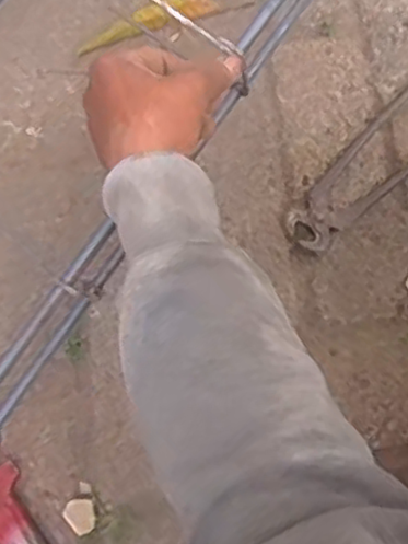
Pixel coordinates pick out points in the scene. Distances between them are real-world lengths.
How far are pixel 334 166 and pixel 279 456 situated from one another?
406mm

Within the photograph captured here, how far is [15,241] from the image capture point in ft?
2.294

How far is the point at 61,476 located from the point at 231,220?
26.3cm

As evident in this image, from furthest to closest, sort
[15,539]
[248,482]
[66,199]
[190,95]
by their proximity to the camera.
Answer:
1. [66,199]
2. [15,539]
3. [190,95]
4. [248,482]

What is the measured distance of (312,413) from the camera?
13.91 inches

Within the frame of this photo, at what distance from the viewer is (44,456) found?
25.90 inches

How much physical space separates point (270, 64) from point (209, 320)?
1.361 feet

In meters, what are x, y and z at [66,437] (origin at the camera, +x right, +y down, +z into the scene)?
(-0.117, 0.139, 0.663)

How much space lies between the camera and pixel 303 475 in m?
0.333

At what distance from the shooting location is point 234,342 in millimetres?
374

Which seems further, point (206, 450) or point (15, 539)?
point (15, 539)

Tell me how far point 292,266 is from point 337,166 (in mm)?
107

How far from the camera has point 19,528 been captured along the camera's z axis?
63.4 cm

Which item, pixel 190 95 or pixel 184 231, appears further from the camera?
pixel 190 95

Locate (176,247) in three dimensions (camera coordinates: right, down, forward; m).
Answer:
(-0.014, -0.013, 0.394)

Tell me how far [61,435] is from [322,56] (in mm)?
432

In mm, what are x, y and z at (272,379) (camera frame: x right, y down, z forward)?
(34, 51, 363)

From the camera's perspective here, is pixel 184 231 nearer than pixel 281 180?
Yes

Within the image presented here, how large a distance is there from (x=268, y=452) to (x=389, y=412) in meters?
0.338

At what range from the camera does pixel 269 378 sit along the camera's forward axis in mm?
364

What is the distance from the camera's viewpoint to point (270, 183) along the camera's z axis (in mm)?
693

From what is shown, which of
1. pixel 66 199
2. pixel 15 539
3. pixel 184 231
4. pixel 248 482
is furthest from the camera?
pixel 66 199

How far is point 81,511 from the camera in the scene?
642mm
